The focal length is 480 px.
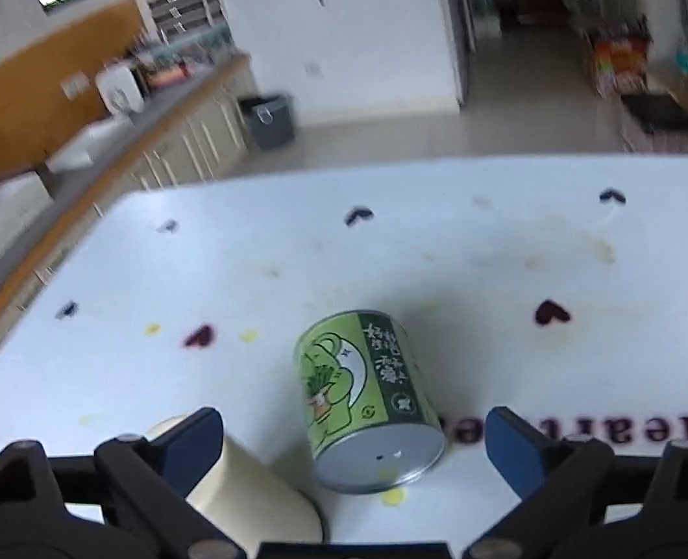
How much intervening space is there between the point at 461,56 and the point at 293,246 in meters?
2.299

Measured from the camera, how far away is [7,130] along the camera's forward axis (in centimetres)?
160.1

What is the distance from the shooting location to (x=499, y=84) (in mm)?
2552

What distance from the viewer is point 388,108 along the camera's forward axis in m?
2.437

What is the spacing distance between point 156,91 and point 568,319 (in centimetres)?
229.7

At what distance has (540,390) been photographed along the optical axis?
10.98 inches

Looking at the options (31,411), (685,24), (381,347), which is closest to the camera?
(381,347)

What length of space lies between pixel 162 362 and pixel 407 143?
2.007m

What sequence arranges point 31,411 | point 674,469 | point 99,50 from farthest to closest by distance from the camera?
point 99,50, point 31,411, point 674,469

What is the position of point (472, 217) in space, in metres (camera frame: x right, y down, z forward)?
(0.116, -0.056, 0.425)

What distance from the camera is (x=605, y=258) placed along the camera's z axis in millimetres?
346

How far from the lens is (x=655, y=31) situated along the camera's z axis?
5.640 ft

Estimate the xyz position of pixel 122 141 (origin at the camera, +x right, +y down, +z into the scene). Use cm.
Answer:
(-84.5, -53.0, 165.4)

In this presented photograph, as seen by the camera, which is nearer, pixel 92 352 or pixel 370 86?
pixel 92 352

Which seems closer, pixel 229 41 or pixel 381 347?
pixel 381 347

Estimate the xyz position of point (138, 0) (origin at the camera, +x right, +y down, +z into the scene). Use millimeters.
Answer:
(-1172, -1586, 2230)

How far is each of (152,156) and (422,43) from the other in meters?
1.370

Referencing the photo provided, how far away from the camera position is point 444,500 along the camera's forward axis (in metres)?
0.244

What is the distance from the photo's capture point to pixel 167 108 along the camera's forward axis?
1.823 meters

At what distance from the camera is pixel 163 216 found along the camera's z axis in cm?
58.6

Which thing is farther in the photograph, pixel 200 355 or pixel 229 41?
pixel 229 41

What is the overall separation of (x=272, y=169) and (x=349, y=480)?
7.155ft

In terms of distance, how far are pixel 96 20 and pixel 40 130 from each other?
0.713 metres
